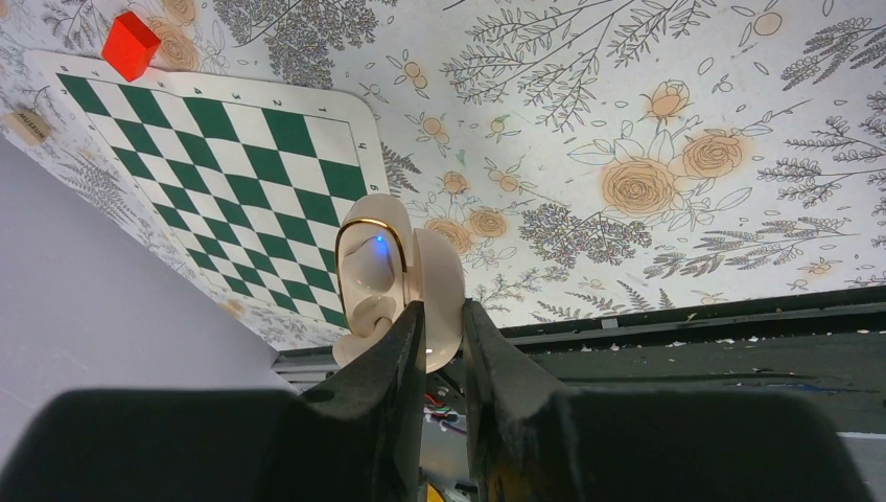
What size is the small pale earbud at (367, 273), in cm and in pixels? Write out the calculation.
Real span ≈ 1.6 cm
Edges: (361, 244), (371, 292)
Apparent span = √((371 - 361)² + (292 - 244)²) = 49 px
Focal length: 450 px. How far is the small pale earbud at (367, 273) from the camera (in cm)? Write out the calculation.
Depth = focal length · real span / apparent span = 450 · 1.6 / 49 = 14.7 cm
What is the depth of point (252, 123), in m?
0.342
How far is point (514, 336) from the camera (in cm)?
42.7
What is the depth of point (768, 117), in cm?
20.7
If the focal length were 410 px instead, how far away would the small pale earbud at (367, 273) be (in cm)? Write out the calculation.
Depth = focal length · real span / apparent span = 410 · 1.6 / 49 = 13.4 cm
